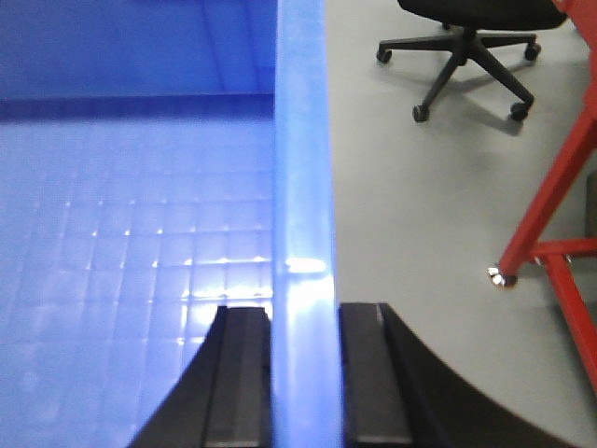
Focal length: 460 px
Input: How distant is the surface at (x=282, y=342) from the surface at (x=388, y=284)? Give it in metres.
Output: Close to 1.315 metres.
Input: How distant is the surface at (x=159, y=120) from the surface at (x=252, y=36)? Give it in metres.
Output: Close to 0.086 metres.
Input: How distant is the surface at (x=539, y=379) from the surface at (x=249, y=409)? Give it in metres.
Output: Close to 1.373 metres.
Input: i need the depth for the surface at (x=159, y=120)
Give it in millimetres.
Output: Maybe 312 millimetres.
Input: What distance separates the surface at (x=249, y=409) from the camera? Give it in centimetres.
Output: The camera is 7.9 centimetres from the surface at (x=249, y=409).
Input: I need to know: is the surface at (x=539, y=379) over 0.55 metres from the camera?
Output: yep
